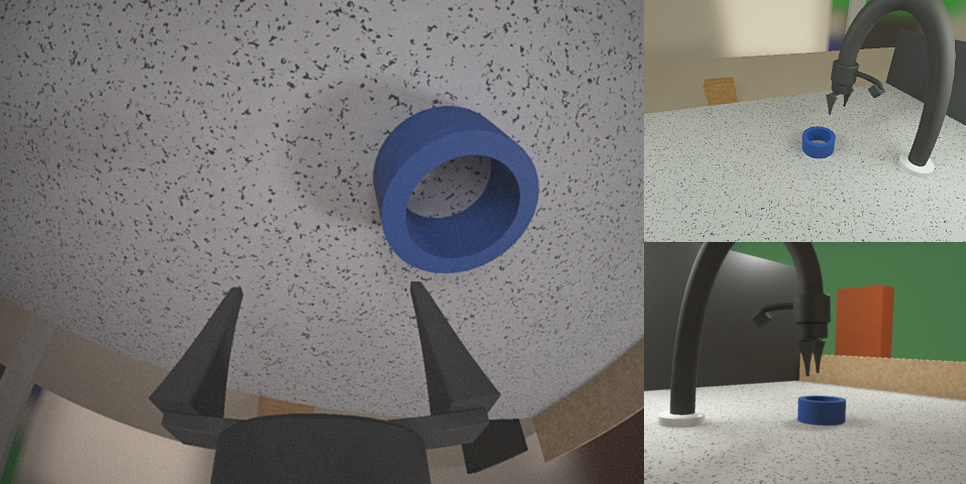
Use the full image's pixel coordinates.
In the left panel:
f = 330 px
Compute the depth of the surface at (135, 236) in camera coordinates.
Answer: About 10.3 in.
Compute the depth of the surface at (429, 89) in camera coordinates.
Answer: About 7.2 in.
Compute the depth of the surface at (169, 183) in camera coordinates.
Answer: About 9.0 in.
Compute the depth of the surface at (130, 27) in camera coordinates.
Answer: About 6.1 in.
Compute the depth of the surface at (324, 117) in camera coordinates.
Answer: About 7.8 in.
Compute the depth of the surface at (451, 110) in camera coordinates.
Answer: About 7.1 in.
